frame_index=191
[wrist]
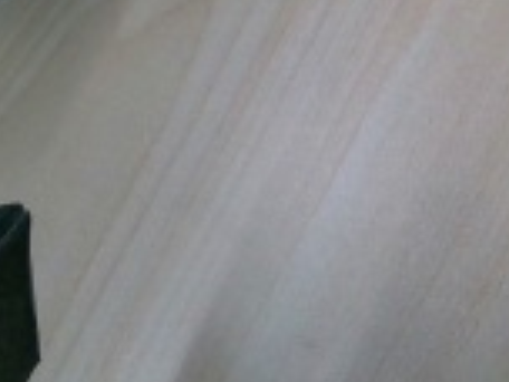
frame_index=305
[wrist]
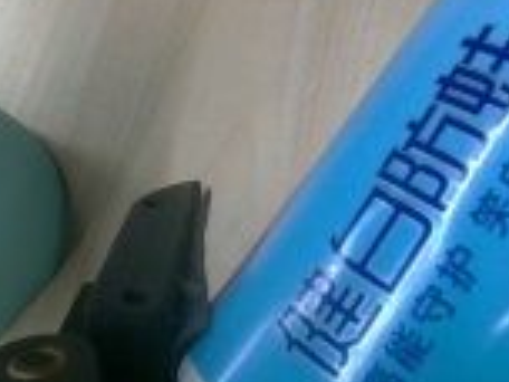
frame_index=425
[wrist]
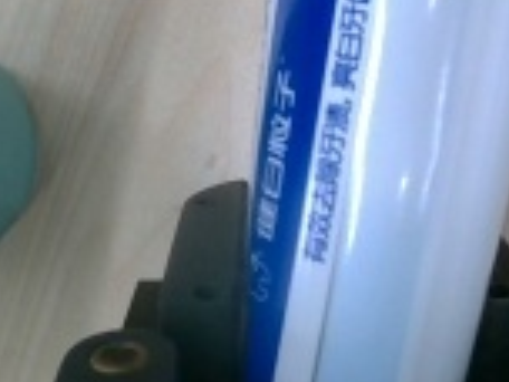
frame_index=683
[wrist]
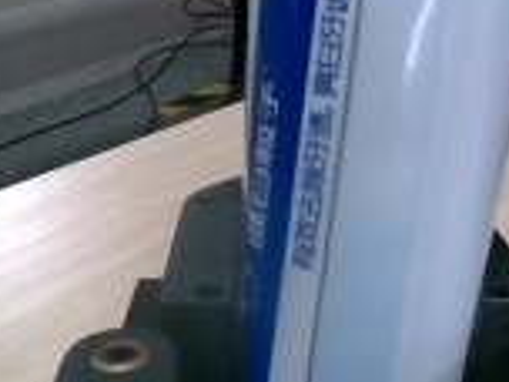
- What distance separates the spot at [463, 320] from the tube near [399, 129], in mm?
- 22 mm
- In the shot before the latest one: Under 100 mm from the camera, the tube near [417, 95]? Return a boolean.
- True
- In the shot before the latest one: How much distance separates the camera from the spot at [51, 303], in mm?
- 193 mm
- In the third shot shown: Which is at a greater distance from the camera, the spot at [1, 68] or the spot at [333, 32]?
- The spot at [1, 68]
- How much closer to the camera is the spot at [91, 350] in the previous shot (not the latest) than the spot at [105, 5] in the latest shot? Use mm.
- 2032 mm
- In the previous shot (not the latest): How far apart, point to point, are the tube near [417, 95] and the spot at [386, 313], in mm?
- 21 mm
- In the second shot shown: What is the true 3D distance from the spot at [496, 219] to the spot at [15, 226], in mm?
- 132 mm
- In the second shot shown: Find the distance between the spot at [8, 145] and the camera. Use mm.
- 186 mm
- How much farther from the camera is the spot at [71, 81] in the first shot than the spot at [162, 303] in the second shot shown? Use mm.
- 92 mm
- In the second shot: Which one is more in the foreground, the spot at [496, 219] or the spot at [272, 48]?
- The spot at [496, 219]
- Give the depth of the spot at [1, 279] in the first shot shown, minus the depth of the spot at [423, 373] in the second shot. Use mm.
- 21 mm
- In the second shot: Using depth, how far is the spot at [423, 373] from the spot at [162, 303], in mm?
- 28 mm
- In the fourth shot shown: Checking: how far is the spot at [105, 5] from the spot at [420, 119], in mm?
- 2154 mm
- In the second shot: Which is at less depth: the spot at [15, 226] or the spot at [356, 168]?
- The spot at [356, 168]
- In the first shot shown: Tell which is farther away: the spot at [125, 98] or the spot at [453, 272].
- The spot at [125, 98]
